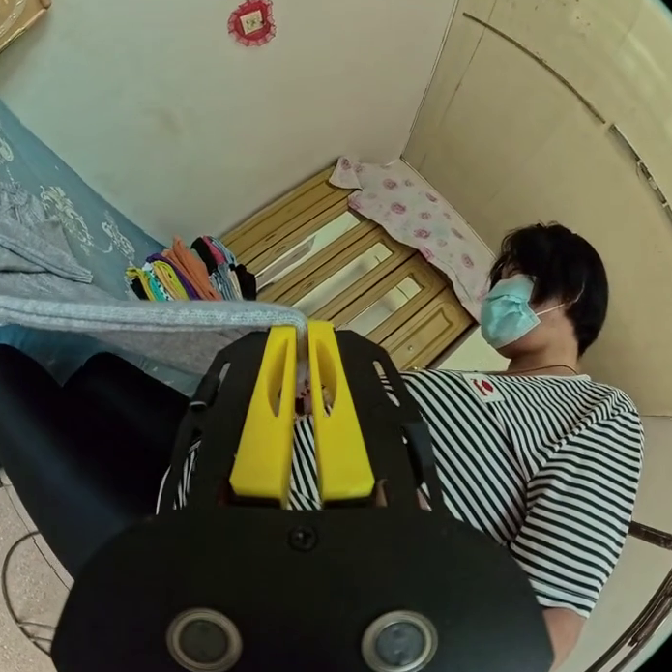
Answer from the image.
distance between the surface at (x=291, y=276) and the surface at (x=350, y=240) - 0.53 m.
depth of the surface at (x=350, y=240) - 2.00 m.
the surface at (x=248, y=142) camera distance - 1.34 m.
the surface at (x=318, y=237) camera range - 1.99 m.
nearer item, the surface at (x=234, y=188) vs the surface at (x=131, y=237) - The surface at (x=131, y=237).
